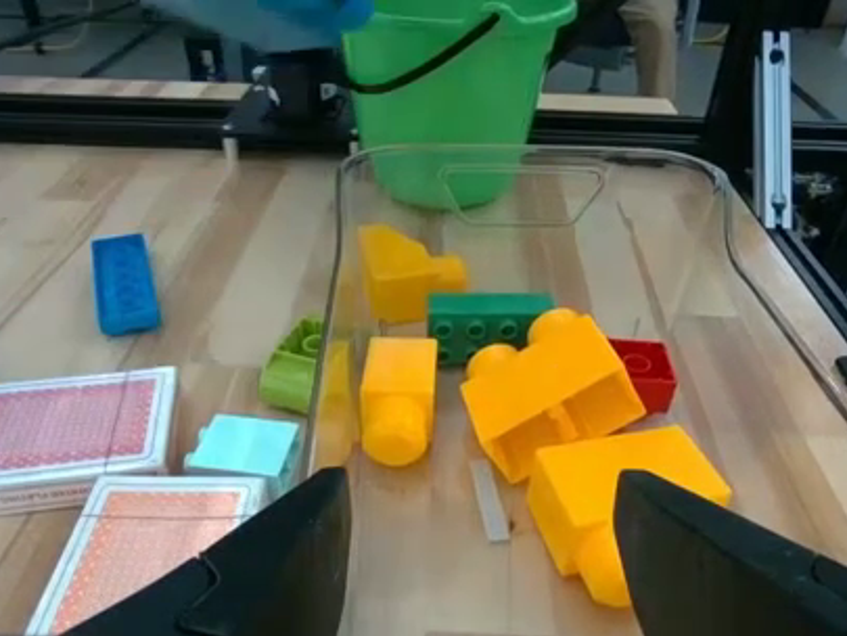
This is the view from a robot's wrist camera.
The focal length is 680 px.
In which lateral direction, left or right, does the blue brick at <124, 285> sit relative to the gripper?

left

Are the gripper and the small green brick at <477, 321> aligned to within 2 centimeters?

No

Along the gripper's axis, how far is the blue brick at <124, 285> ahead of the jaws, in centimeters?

27.8

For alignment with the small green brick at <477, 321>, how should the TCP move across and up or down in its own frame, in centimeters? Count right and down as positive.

1.3, 2.9

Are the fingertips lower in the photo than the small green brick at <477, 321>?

Yes

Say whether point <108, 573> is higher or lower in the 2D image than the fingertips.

Lower

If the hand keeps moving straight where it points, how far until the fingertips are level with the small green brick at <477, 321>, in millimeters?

223

